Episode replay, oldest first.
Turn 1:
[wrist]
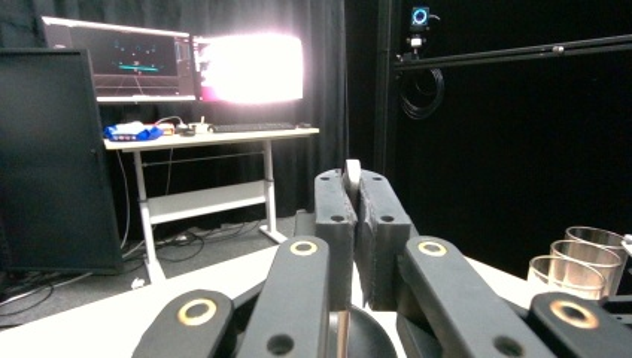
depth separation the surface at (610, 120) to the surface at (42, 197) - 452 mm
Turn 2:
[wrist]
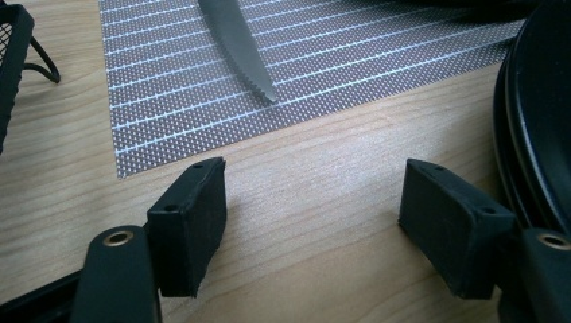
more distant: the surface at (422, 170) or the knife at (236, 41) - the knife at (236, 41)
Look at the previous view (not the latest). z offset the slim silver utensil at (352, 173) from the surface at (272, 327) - 59 mm
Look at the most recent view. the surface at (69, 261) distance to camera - 96 mm
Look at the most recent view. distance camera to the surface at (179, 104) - 131 mm
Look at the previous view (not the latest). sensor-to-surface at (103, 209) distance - 1404 mm
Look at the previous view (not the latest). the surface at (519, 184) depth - 1202 mm
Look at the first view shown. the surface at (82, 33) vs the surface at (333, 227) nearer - the surface at (333, 227)
